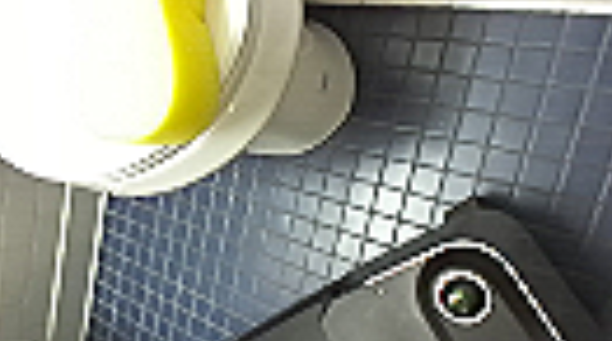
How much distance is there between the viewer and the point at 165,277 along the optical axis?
3.275ft

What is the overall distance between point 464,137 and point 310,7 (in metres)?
0.39

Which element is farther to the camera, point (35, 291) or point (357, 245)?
point (35, 291)

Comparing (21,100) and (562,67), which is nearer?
(21,100)

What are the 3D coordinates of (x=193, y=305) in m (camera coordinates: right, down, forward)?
(-0.272, 0.328, 0.957)

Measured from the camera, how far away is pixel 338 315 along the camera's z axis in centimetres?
48.7

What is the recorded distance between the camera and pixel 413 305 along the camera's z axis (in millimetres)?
444

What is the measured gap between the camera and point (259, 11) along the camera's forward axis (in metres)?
0.37

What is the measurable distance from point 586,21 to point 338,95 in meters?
0.37

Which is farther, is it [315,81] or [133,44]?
[315,81]

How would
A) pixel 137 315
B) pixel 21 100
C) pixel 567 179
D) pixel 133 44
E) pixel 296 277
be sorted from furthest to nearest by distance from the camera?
1. pixel 137 315
2. pixel 296 277
3. pixel 567 179
4. pixel 21 100
5. pixel 133 44

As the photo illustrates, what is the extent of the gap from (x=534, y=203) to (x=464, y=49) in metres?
0.27

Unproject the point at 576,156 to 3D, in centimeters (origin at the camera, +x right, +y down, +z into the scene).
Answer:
(39.8, -2.0, 62.8)

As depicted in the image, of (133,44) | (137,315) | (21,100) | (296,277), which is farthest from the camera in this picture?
(137,315)

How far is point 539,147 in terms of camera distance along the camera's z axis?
647 mm

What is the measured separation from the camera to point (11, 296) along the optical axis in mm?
952

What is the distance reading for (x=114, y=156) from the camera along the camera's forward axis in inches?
16.96

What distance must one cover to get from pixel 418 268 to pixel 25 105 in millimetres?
520

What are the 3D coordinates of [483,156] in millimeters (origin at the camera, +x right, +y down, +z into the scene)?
(286, -22, 681)

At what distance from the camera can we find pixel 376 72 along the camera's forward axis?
2.485ft

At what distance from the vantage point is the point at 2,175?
0.89 meters

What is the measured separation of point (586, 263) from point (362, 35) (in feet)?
1.70

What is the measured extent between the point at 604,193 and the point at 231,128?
549 millimetres
